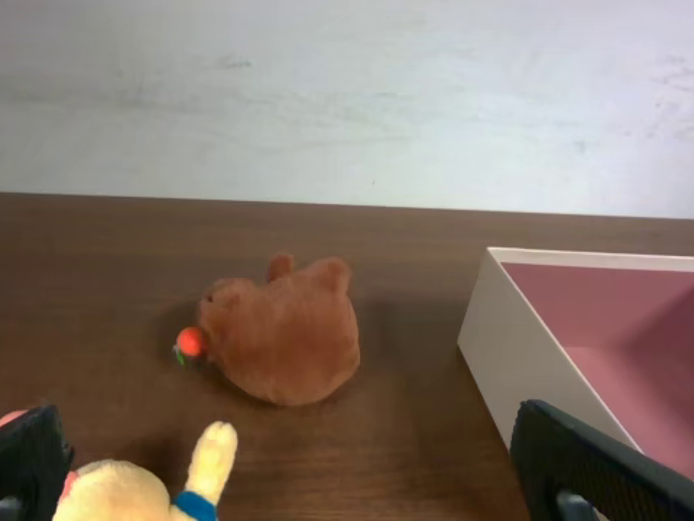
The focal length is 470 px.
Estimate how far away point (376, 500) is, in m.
0.268
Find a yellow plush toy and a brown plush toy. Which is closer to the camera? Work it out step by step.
Yellow plush toy: pixel (114, 492), depth ≈ 19.7 cm
Brown plush toy: pixel (275, 335), depth ≈ 29.7 cm
Comparison: 19.7 < 29.7
Closer: yellow plush toy
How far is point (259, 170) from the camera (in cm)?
60.6
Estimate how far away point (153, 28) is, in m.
0.518
